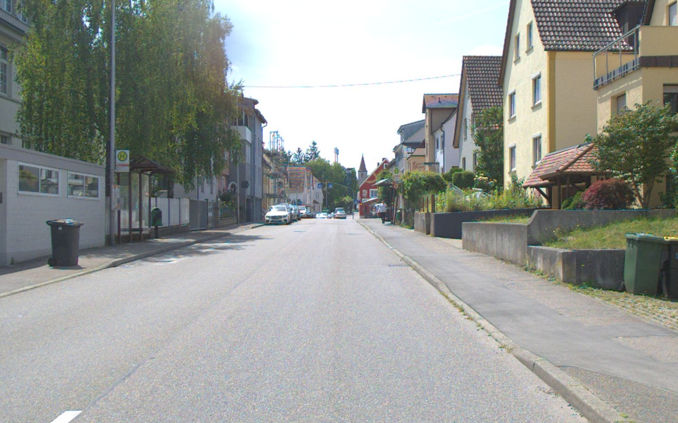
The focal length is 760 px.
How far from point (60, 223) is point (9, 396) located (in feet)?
42.8

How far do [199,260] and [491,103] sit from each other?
32.0 meters

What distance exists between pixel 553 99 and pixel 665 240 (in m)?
22.0

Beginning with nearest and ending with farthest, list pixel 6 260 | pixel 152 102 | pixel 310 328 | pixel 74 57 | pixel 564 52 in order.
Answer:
pixel 310 328 < pixel 6 260 < pixel 74 57 < pixel 152 102 < pixel 564 52

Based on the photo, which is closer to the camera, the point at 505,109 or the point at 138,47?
the point at 138,47

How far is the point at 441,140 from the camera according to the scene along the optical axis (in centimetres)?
6836

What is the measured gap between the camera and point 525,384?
643 cm

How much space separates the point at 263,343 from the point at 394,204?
47.9 meters

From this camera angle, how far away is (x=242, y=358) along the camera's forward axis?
727cm

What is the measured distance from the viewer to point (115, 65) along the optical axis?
2652cm

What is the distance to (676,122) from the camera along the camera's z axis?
67.7 feet

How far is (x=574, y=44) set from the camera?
34307 mm

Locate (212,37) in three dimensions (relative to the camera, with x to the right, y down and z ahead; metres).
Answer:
(-6.15, -8.09, 37.19)

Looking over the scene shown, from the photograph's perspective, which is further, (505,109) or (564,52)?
(505,109)

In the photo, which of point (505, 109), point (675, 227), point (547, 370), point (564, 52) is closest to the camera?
point (547, 370)

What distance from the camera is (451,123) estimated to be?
65480 millimetres

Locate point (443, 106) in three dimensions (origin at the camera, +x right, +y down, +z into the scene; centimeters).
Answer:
(990, -956, 7168)

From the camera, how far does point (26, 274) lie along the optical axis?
53.9 ft

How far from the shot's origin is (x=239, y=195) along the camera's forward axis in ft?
212

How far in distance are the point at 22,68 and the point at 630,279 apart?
2142 centimetres

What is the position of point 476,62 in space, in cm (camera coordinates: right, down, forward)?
(988, -1022, 5398)

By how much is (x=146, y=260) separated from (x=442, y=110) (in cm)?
5412

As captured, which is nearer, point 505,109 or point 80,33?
point 80,33
